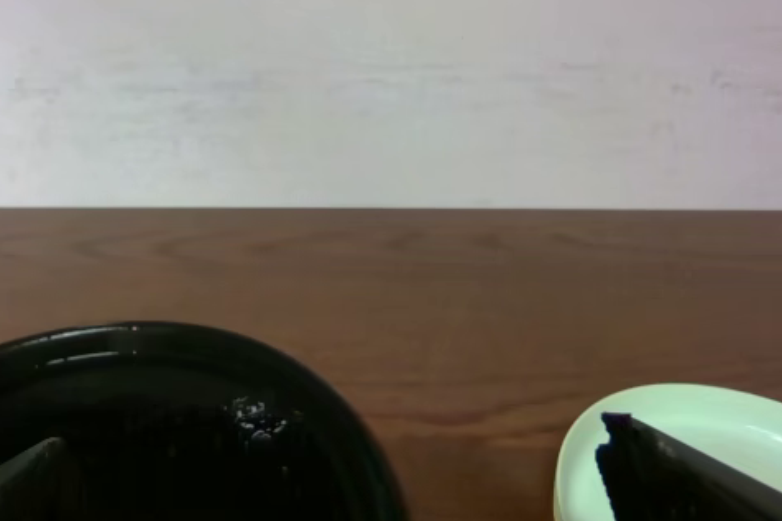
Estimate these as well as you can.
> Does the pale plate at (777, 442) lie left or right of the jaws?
right
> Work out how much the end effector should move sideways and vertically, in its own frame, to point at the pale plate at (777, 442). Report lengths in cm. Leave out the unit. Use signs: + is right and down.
23.9, 12.5
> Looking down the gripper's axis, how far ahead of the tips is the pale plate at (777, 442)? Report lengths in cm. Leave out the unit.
14.9
